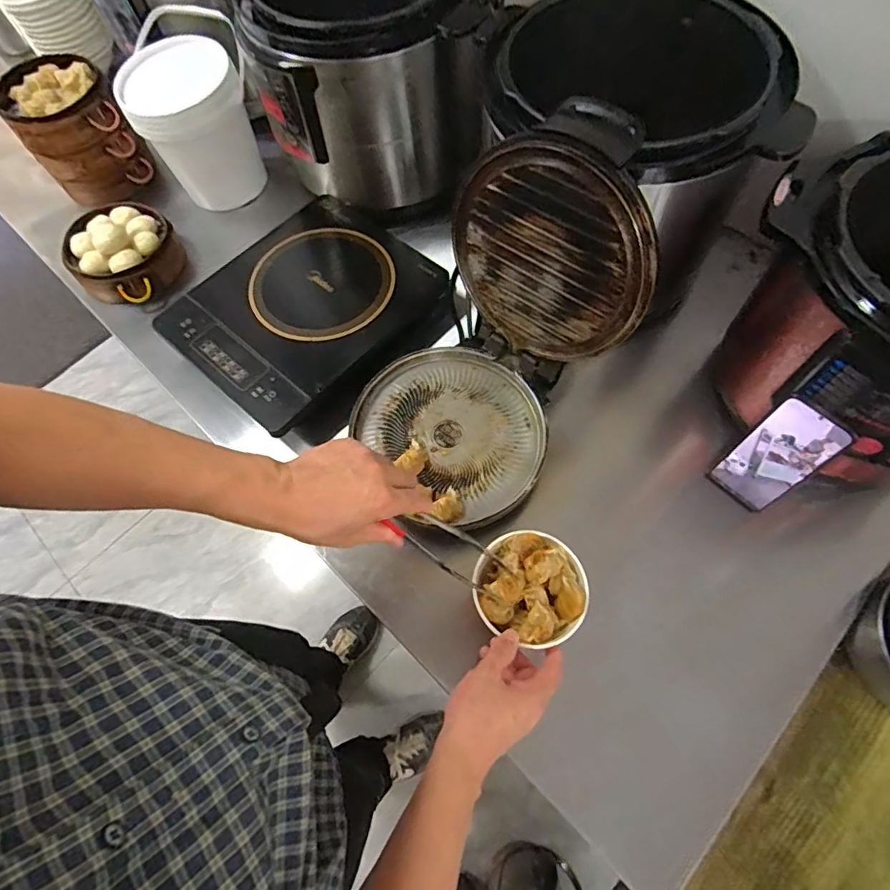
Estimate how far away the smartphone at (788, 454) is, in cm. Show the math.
Edge pixels: (734, 499), (824, 415)
True size parallel to the image plane ≈ 13.8 cm
Size in the image = √((824 - 734)² + (499 - 415)²) = 123 px
Focal length ≈ 510 px
Depth = focal length · true size / size in the image = 510 · 13.8 / 123 = 57.2 cm
